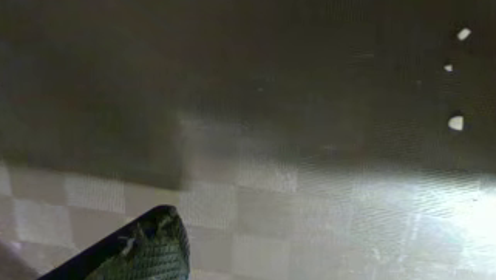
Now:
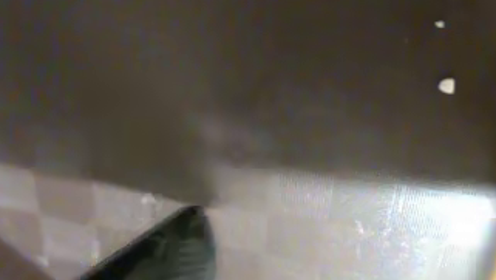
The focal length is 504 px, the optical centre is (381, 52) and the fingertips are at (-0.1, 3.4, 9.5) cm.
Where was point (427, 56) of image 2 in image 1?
[435, 95]
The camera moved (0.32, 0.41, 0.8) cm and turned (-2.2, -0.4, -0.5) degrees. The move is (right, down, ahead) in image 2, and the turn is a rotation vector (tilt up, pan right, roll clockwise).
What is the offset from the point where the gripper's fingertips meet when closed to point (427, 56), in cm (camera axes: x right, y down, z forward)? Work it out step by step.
Match in image 1: (435, 95)
Lens distortion: small
Corrected for the turn = (435, 95) rotated by (2.2, 0.4, 0.5) degrees = (438, 76)
Parallax in y = 76 − 56 = 20 px
Pixels from centre = 76 − 52 = 24 px
Depth = (focal length × move down − pixels from centre × move ahead) ÷ parallax = (504 × 0.41 − 24 × 0.8) ÷ 20 = (206.64 − 19.2) ÷ 20 = 187.44 ÷ 20 = 9.4 cm
Right of the camera = (x − centre x) × depth ÷ focal length = (427 − 381) × 9.4 ÷ 504 = 0.9 cm
Down from the camera = (y − centre y) × depth ÷ focal length = (56 − 52) × 9.4 ÷ 504 = 0.1 cm
Offset = (right, down, depth) − fingertips = (0.9, 0.1, 9.4) − (-0.1, 3.4, 9.5) = (1.0, -3.3, -0.1) cm
Between the fingers? no
